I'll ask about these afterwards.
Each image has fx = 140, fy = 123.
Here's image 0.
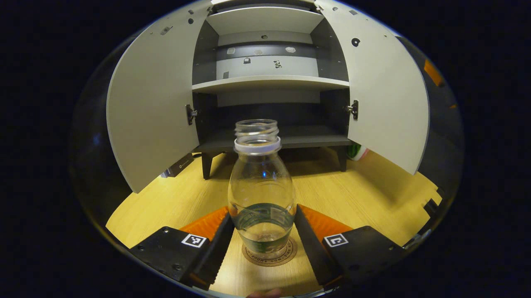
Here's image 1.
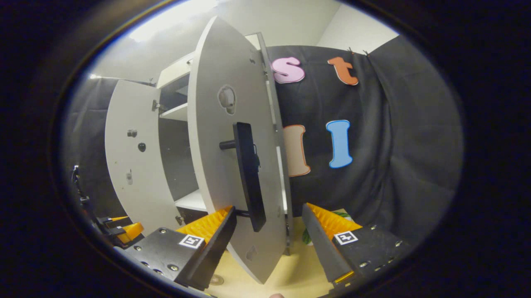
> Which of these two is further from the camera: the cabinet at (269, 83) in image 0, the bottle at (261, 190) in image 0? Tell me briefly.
The cabinet, I'd say.
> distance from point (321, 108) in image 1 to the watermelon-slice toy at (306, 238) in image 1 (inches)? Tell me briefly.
Close to 30.6 inches.
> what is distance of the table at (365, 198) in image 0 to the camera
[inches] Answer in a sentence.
It's 10.2 inches away.
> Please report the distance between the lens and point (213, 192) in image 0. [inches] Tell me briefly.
Somewhere near 13.6 inches.
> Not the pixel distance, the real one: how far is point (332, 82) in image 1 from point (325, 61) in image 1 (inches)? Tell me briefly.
Somewhere around 7.5 inches.
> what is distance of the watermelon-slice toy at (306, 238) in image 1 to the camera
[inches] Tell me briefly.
Looks like 20.3 inches.
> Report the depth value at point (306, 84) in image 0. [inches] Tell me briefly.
12.8 inches, roughly.
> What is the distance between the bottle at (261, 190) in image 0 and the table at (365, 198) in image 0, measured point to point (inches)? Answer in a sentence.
That's roughly 13.3 inches.
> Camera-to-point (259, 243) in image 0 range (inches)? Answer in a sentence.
It's roughly 3.9 inches from the lens.
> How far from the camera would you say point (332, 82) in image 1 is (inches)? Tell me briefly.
Depth: 23.9 inches.
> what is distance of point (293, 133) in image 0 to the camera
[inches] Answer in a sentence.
The camera is 16.6 inches from point (293, 133) in image 0.
